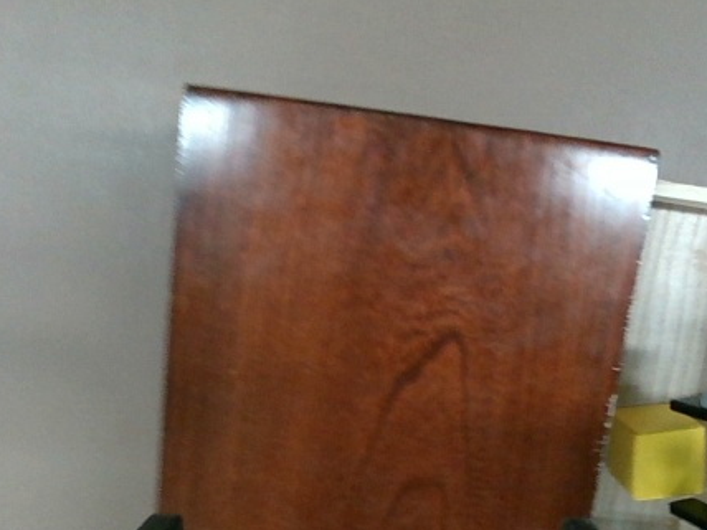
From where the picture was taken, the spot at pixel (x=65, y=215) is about 22.5 inches away.
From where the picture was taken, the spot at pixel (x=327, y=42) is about 21.6 inches away.
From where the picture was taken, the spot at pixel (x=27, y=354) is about 23.1 inches away.
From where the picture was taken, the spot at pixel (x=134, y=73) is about 22.0 inches away.
